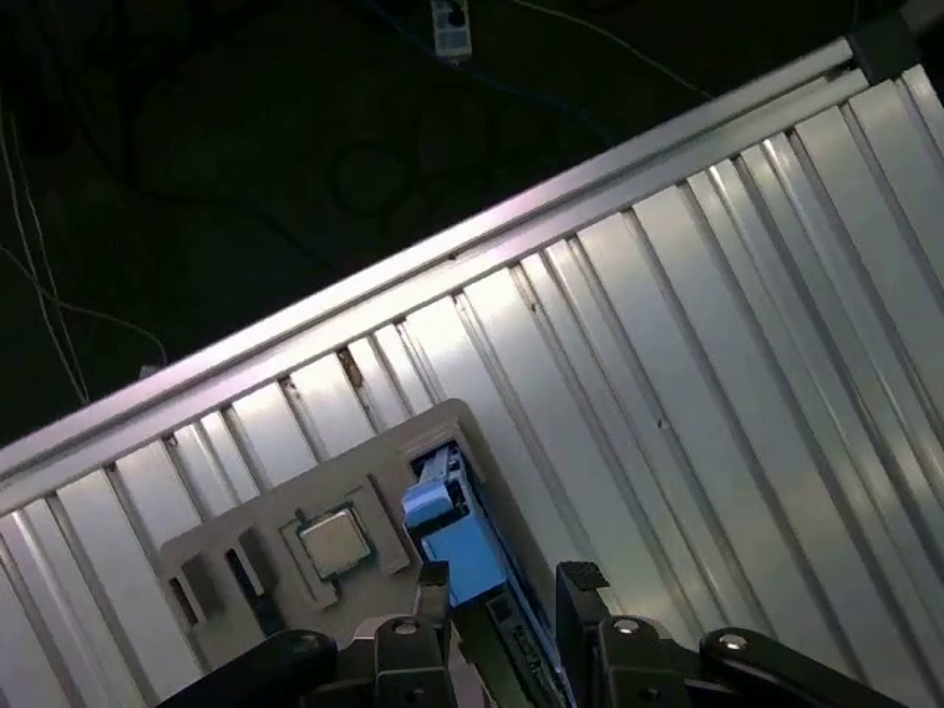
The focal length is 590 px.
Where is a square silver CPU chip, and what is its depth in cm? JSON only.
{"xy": [335, 545], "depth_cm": 33.8}
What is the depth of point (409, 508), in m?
0.201
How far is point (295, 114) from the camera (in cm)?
120.0
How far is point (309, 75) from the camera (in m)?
1.200
